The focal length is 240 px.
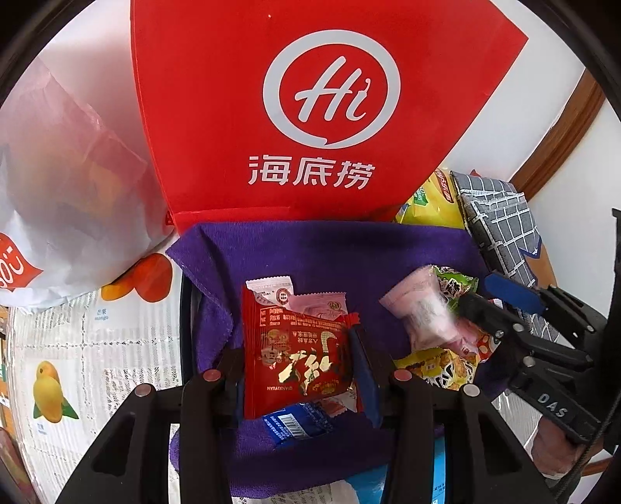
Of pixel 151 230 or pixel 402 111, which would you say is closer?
pixel 402 111

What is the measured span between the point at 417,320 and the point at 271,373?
16.4 centimetres

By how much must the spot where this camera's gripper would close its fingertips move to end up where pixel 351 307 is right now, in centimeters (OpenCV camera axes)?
(4.2, 0.0, 8.4)

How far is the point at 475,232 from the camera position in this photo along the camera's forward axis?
269mm

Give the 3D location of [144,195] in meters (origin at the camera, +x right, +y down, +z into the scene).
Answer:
(-0.141, -0.065, 0.166)

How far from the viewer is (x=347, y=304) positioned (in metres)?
0.214

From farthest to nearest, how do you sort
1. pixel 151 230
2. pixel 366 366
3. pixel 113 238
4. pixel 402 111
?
pixel 151 230 → pixel 113 238 → pixel 402 111 → pixel 366 366

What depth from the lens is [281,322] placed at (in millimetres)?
99

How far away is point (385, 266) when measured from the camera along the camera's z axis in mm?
243

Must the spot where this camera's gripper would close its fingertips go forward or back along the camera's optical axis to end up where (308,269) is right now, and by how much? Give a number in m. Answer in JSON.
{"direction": "forward", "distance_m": 0.090}

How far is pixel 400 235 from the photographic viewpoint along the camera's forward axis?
0.241 meters

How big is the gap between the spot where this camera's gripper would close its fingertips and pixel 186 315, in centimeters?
9.0

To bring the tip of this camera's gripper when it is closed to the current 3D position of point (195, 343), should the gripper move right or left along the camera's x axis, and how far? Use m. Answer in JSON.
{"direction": "left", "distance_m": 0.079}

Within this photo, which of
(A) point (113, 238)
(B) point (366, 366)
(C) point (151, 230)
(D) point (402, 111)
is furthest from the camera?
(C) point (151, 230)

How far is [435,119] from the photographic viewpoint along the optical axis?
5.05 inches

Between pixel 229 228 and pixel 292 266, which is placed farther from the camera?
pixel 292 266

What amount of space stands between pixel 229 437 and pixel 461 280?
247 millimetres

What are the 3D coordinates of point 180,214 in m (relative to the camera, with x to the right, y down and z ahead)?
(-0.104, -0.045, 0.174)

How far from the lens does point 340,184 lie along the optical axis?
0.182 metres

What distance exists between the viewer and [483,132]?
10.70 inches

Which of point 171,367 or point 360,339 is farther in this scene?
point 171,367

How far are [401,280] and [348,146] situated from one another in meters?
0.152

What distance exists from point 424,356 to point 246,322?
13.6 cm

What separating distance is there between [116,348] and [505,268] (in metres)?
0.432

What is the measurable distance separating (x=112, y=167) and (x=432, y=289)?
0.976 ft

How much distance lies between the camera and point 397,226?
0.235 m

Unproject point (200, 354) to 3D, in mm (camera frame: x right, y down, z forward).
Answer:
(-75, 60, 149)
